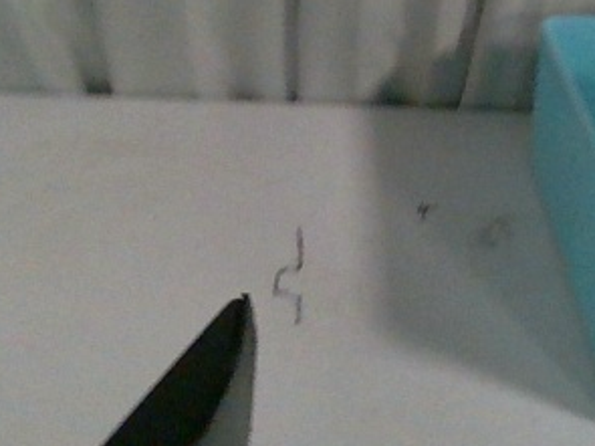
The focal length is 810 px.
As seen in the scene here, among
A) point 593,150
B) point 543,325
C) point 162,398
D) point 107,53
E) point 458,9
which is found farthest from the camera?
point 107,53

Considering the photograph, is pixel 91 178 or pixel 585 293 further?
pixel 91 178

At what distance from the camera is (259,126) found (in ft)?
1.864

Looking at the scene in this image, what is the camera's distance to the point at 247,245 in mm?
487

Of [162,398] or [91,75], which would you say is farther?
[91,75]

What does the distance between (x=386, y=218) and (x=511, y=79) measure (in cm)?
14.7

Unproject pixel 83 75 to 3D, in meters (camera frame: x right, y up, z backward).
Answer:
(-0.154, 0.107, -0.586)

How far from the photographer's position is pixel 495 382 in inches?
16.51

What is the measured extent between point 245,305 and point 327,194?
417 millimetres

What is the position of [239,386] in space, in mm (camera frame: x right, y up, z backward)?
(-6, -18, -92)

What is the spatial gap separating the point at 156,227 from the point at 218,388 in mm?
420

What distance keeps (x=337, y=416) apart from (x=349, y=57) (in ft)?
0.846

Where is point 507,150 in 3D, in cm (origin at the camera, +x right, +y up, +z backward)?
(14.6, 5.1, -55.2)

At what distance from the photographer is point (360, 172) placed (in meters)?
0.533

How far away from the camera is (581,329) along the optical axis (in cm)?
44.2

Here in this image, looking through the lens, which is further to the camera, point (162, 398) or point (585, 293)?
point (585, 293)

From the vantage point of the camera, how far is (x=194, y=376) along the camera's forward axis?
86 mm

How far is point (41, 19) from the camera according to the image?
0.540 metres

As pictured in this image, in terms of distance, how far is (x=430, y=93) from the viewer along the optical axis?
579mm

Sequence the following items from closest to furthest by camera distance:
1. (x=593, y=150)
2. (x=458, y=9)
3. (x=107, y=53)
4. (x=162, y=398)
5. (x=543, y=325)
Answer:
1. (x=162, y=398)
2. (x=593, y=150)
3. (x=543, y=325)
4. (x=458, y=9)
5. (x=107, y=53)

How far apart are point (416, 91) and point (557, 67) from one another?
5.75 inches

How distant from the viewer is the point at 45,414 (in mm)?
408

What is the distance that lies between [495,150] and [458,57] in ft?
0.228
